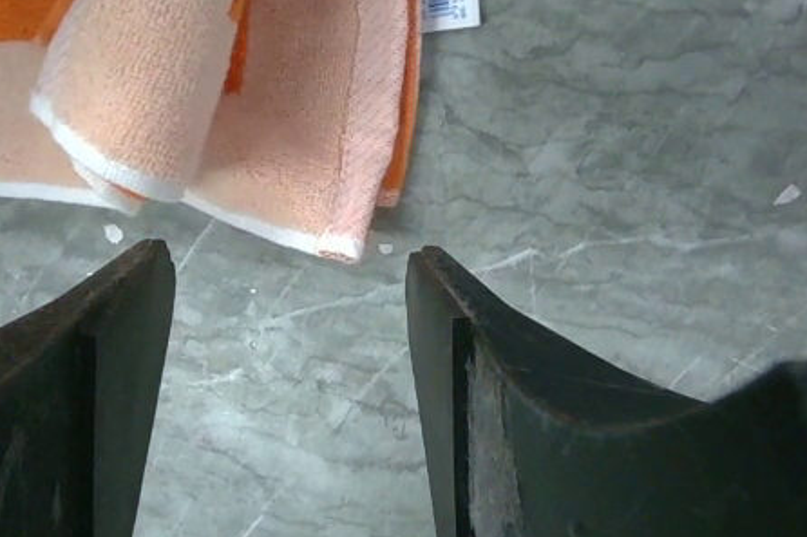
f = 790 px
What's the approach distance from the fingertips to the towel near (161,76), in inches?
About 2.4 inches, forward only.

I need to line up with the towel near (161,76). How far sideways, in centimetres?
About 3.3 centimetres to the left.

